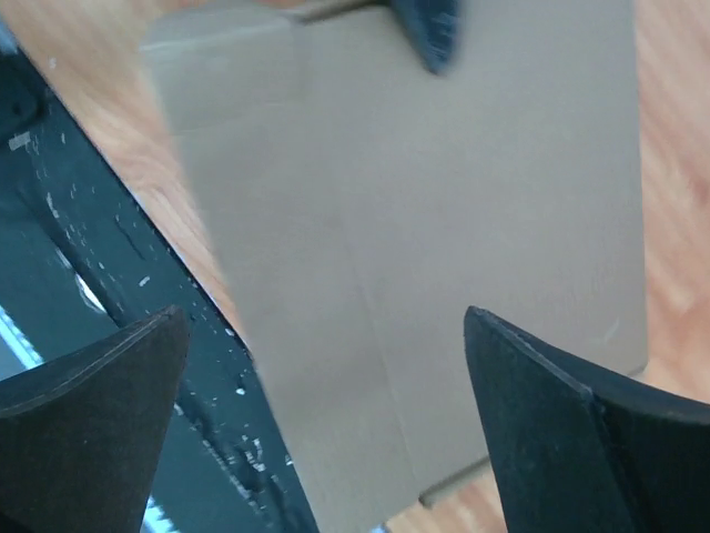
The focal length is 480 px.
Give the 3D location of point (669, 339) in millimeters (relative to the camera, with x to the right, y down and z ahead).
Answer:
(250, 58, 392)

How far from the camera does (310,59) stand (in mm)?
188

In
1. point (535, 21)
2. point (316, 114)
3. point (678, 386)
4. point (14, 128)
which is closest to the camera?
point (316, 114)

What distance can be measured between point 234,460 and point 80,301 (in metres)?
0.158

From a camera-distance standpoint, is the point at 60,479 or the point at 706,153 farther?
the point at 706,153

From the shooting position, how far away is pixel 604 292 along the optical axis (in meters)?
0.293

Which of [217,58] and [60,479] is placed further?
[217,58]

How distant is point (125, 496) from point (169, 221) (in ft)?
0.868

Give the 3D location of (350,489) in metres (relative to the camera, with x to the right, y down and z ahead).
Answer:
(-0.003, 0.113, 0.242)

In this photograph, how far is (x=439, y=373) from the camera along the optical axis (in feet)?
0.806

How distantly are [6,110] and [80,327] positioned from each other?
0.162 metres

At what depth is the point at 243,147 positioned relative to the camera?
0.185 meters

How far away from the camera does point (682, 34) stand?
39.9 cm

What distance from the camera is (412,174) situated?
0.218 meters

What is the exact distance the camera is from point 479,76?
224 millimetres

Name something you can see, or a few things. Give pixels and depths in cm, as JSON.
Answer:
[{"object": "paper box", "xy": [483, 222], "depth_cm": 24.1}]

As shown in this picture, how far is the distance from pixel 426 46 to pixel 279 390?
6.44 inches

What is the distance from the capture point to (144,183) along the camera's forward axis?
0.338m
